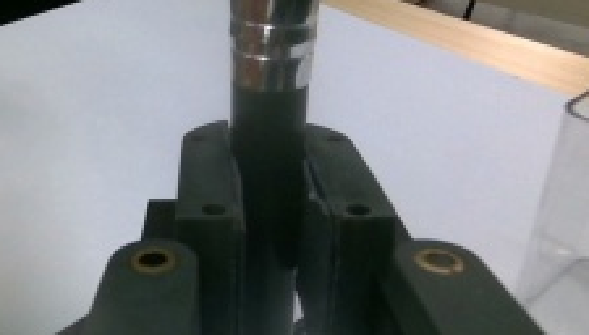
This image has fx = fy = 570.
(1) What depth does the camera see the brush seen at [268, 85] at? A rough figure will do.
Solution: 8 cm.
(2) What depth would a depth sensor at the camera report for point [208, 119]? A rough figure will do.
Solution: 38 cm.
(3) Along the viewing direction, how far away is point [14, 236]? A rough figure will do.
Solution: 29 cm.
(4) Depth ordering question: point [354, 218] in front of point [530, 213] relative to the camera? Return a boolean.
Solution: True
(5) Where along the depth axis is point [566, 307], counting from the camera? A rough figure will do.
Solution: 23 cm.
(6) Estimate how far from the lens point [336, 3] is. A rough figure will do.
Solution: 59 cm.
